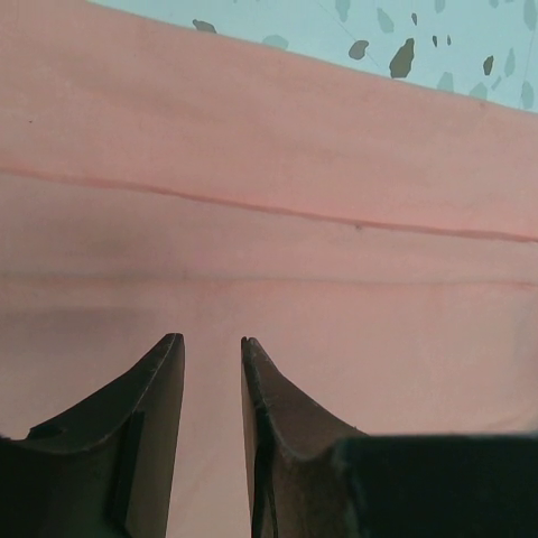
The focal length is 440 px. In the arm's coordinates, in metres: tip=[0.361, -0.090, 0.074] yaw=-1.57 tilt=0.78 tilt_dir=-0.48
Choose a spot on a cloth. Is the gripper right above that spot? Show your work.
Cloth: at (100, 179)
Spot straight below the gripper: (159, 302)
Offset right in the picture ≈ -0.024 m
Offset up in the picture ≈ 0.056 m
Picture right, in the arm's axes = (cos(yaw), sin(yaw)) = (cos(-1.57), sin(-1.57)) = (0.001, -1.000)
Picture up, in the arm's axes = (-sin(yaw), cos(yaw)) = (1.000, 0.001)
Move = offset right × picture right + offset up × picture up = -0.024 × (0.001, -1.000) + 0.056 × (1.000, 0.001) = (0.056, 0.024) m
Goal = tip + move = (0.361, -0.090) + (0.056, 0.024) = (0.417, -0.066) m
Distance to move = √(0.056² + 0.024²) = 0.061 m
Lined up (within 0.02 m)? 0.061 ≥ 0.02, so no
